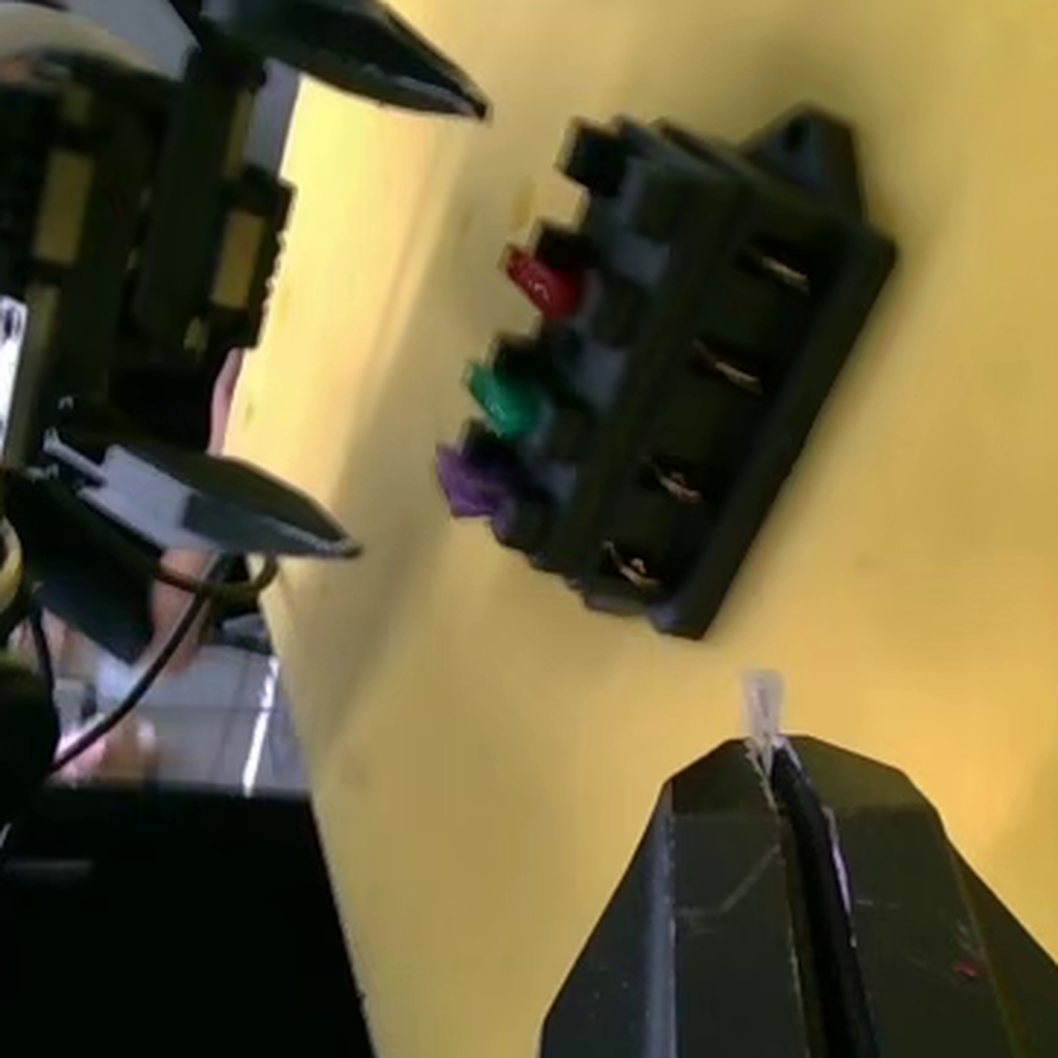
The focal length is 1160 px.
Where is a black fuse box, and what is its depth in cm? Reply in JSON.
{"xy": [732, 267], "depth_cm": 15.7}
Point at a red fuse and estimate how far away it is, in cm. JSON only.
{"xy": [556, 293], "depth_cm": 16.6}
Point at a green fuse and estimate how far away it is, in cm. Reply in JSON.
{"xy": [510, 398], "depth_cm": 17.5}
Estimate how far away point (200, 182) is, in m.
0.218
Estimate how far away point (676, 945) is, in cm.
6.7
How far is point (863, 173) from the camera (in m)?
0.164
